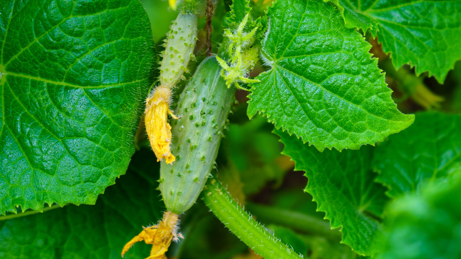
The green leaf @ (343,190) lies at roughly 37.5 centimeters from the camera.
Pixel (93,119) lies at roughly 33.6 centimeters from the camera.
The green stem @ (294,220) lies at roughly 42.4 centimeters from the camera.
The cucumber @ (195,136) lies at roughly 33.6 centimeters from the camera.
